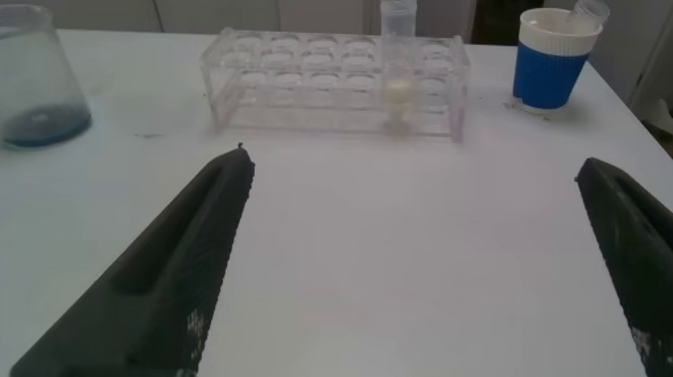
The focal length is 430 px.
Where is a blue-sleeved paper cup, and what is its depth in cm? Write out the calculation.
Position in the image: (554, 48)
Endpoints: (523, 106), (566, 11)
Apparent size = √((566 − 523)² + (106 − 11)²) = 104 px
Real size ≈ 10.4 cm
Distance from the camera = focal length × real size / apparent size = 430 × 10.4 / 104 = 43.0 cm
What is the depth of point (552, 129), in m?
0.436
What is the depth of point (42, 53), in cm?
35.5
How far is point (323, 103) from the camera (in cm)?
39.7
